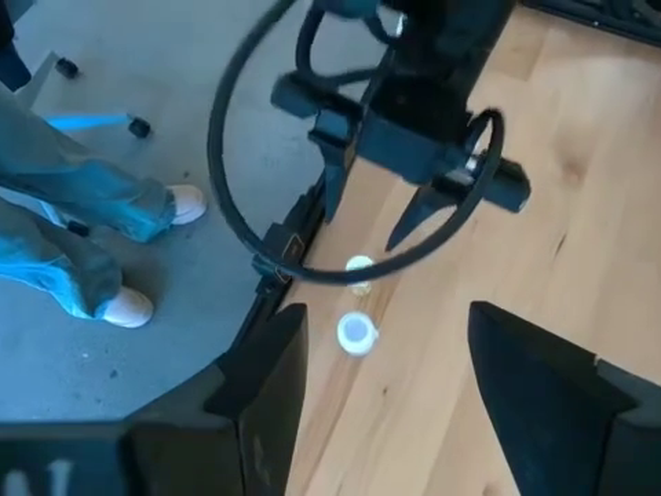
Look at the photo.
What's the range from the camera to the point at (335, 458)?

Somewhere near 404 mm.

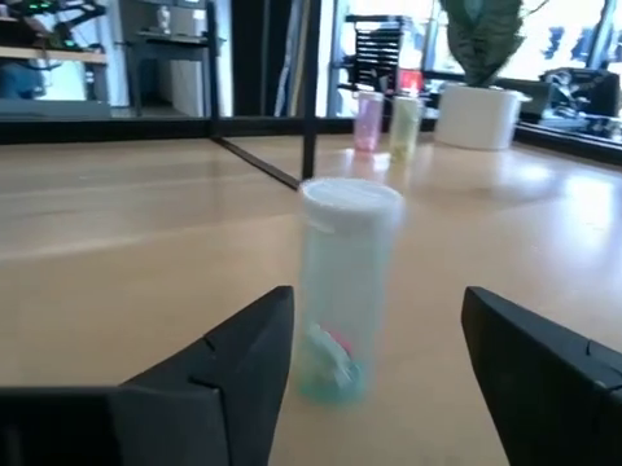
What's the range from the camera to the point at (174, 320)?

Somewhere near 157 mm.

